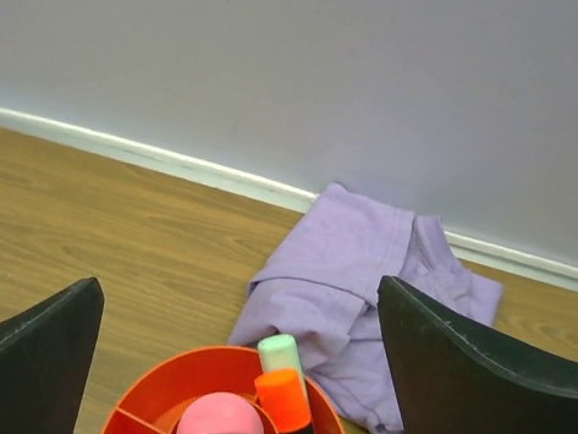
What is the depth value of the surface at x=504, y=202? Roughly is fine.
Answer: around 51 cm
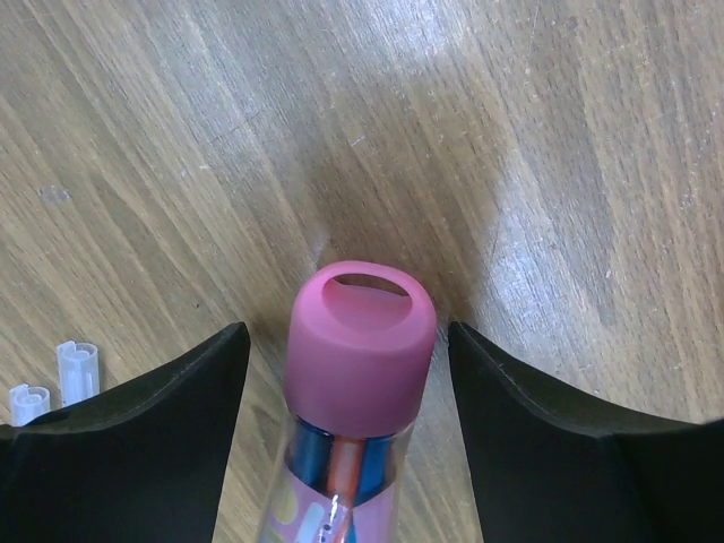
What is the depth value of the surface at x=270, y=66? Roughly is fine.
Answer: around 13 cm
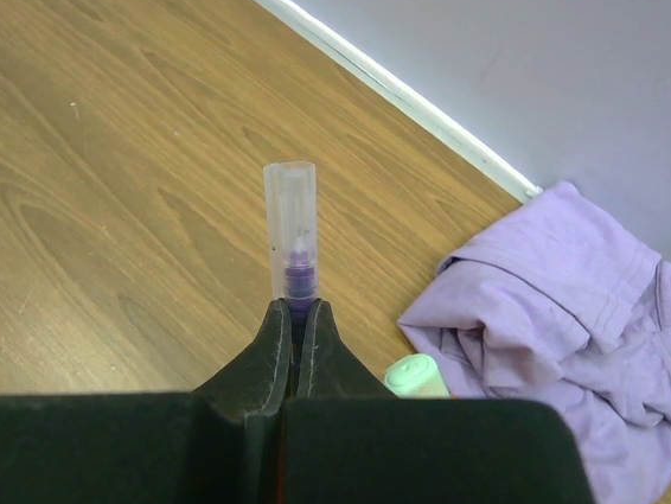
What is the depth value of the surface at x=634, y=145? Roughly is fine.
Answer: around 39 cm
